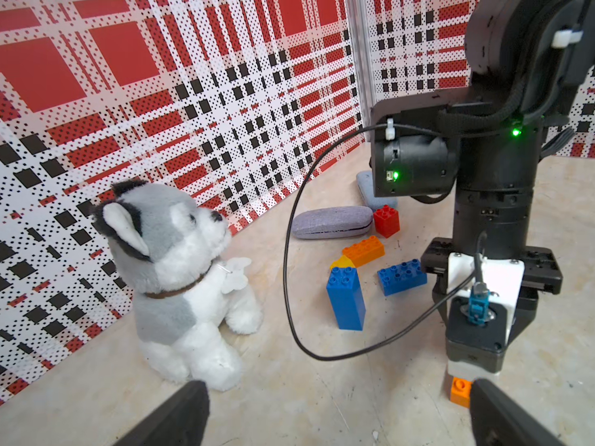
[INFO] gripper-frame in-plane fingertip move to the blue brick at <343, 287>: right: 1 cm / down: 10 cm
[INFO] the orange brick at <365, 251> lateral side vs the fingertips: right
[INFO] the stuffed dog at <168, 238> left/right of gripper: left
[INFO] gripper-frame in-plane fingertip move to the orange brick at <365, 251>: right: 5 cm / down: 13 cm
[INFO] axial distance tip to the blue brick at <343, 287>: 20 cm
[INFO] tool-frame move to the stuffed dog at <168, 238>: left: 16 cm / down: 3 cm / forward: 18 cm
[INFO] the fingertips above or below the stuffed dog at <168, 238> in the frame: below
